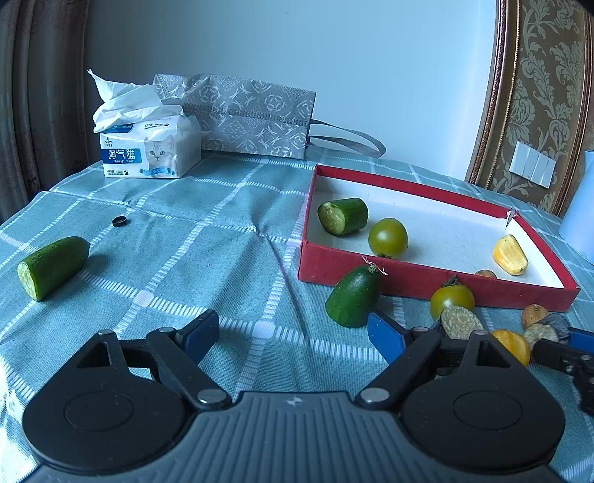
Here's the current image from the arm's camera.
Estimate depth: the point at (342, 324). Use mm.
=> It's roughly 175 millimetres from the lens.
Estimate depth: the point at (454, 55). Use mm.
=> It's roughly 507 millimetres from the lens.
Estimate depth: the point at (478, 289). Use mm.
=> It's roughly 186 millimetres from the lens.
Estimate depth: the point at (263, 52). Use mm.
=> It's roughly 599 millimetres from the lens.
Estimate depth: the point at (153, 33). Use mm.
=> It's roughly 573 millimetres from the lens.
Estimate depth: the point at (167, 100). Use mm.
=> It's roughly 335 millimetres from the lens.
